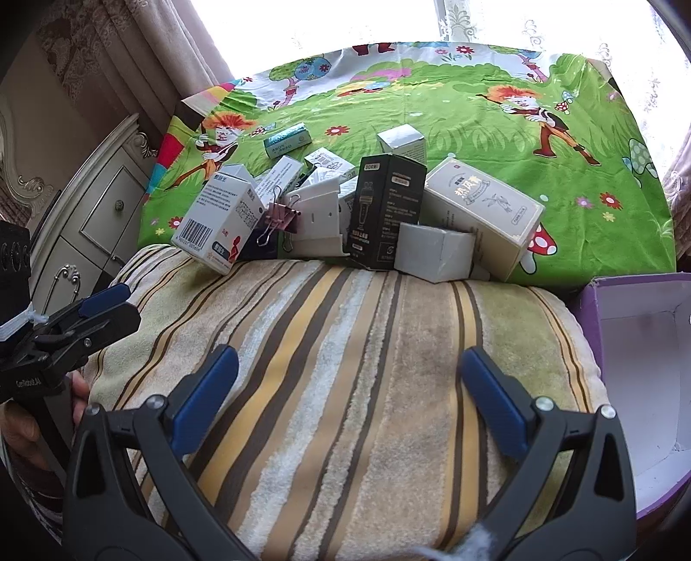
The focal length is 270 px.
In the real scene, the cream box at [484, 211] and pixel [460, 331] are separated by 9.8 cm, point to point.
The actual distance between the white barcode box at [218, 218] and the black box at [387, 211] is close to 12.2 cm.
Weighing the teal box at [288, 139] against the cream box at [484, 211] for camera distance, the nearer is the cream box.
